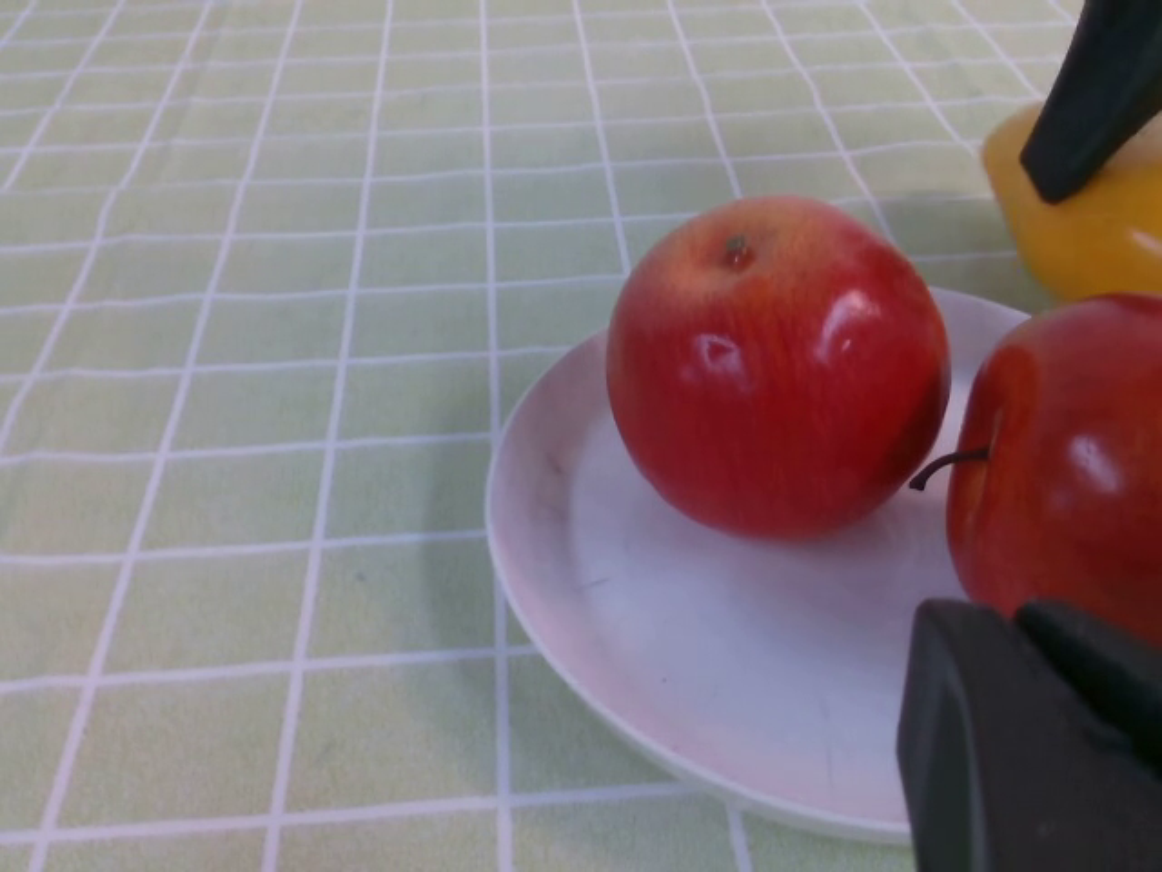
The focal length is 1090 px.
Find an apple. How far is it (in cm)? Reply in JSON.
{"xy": [781, 373], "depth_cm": 22.7}
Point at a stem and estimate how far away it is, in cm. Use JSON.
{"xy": [917, 482], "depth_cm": 26.3}
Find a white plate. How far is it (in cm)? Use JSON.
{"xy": [748, 662], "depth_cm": 25.4}
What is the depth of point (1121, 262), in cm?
30.1
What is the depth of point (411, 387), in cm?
33.9
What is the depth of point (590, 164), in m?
0.442
